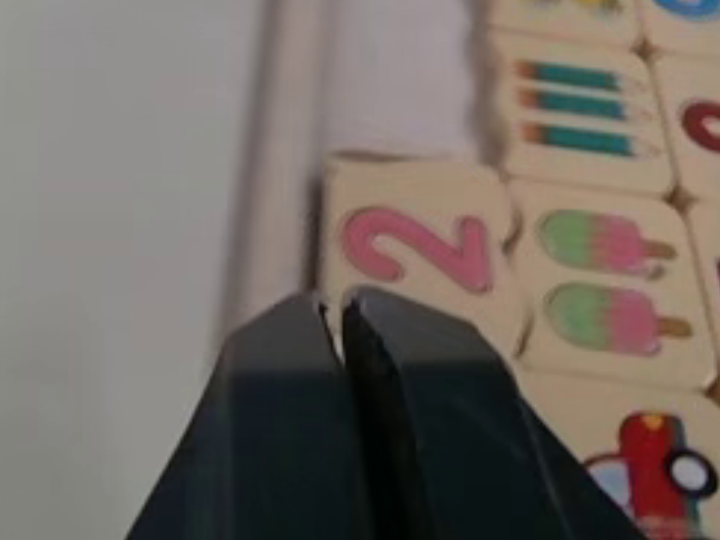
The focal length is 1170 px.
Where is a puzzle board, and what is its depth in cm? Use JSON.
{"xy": [635, 104], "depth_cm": 19.3}
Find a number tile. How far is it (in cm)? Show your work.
Location: (420, 231)
Endpoints: (319, 250), (505, 259)
Size in pixels = √((505 − 319)² + (259 − 250)²) = 186 px
Actual size ≈ 2.7 cm
Depth = focal length × actual size / size in pixels = 1170 × 2.7 / 186 = 17.0 cm
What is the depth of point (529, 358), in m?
0.155
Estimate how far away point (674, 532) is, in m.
0.139
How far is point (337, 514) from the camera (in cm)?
6.7
